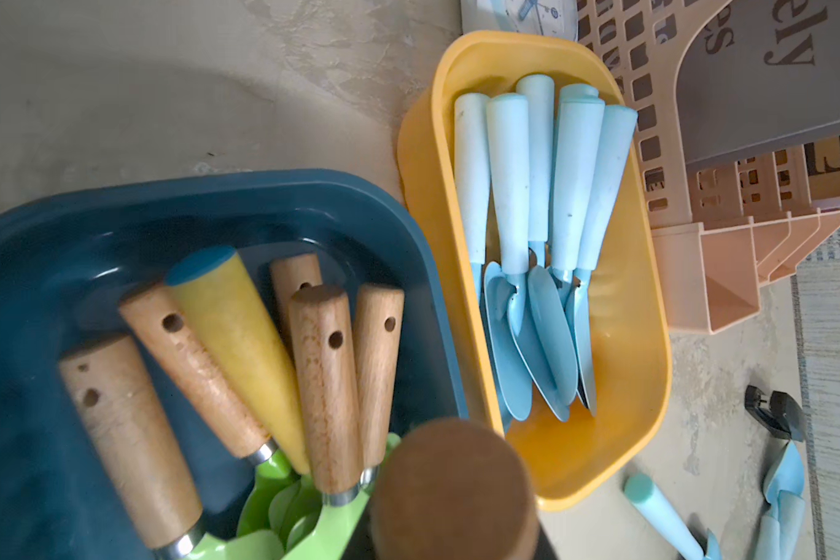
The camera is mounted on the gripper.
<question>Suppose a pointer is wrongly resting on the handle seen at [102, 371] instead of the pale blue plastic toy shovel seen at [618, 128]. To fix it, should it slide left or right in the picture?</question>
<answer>right</answer>
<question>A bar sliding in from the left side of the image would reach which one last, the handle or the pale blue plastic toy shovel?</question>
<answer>the pale blue plastic toy shovel</answer>
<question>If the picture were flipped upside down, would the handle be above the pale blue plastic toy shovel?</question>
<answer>yes</answer>
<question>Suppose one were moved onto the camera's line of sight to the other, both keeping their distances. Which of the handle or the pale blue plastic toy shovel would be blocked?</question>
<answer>the pale blue plastic toy shovel</answer>
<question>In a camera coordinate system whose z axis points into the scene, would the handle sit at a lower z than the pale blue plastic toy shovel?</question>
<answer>yes</answer>
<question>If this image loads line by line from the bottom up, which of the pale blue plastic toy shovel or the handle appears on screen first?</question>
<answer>the handle</answer>
